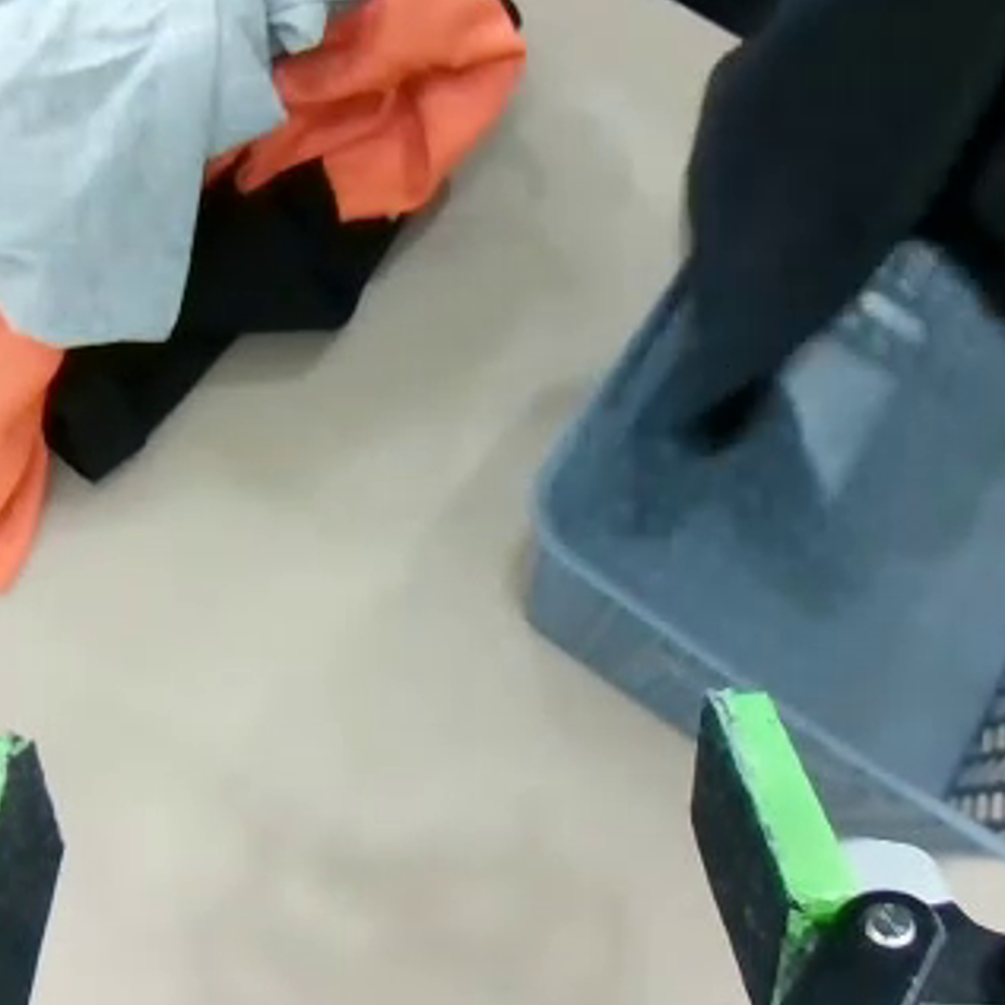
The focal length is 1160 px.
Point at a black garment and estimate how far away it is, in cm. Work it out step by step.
Position in the image: (280, 267)
Endpoints: (87, 476), (331, 193)
Apparent size = √((331 − 87)² + (476 − 193)²) = 374 px
Real size ≈ 16.1 cm
Distance from the camera = focal length × real size ÷ apparent size = 1160 × 16.1 ÷ 374 = 49.9 cm
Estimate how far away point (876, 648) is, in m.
0.464
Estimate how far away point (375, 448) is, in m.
0.491
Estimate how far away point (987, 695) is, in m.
0.457
